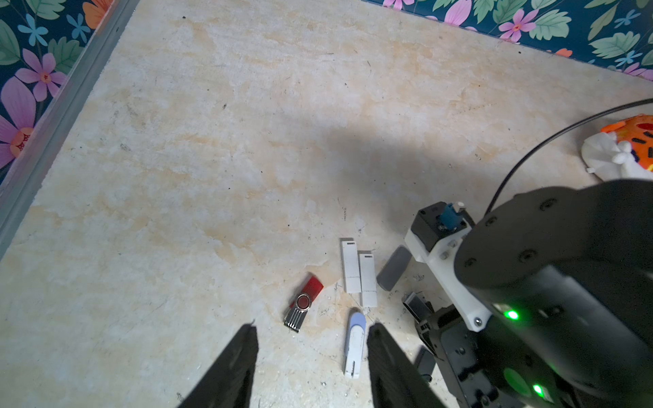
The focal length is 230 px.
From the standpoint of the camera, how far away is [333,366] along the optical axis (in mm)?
238

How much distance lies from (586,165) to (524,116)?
12.2cm

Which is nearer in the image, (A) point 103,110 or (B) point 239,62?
(A) point 103,110

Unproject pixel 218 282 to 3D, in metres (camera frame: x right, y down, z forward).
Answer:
(-0.106, 0.078, 0.246)

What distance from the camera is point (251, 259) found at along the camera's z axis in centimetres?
25.7

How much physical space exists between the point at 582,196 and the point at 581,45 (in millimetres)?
621

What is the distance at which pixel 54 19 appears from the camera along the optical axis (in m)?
0.30

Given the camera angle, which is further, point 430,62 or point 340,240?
point 430,62

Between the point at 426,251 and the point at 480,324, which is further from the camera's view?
the point at 426,251

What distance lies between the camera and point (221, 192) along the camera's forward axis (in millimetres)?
274

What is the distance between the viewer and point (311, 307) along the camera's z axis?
9.90 inches

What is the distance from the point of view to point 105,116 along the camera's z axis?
0.28m

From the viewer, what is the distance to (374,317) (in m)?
0.26

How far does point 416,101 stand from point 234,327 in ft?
1.27

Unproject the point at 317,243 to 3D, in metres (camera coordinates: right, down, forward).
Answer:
(0.001, 0.044, 0.273)

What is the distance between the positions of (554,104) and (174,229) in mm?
643

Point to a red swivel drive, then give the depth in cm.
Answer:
(304, 304), 24.2 cm

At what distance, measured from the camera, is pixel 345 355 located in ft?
0.79
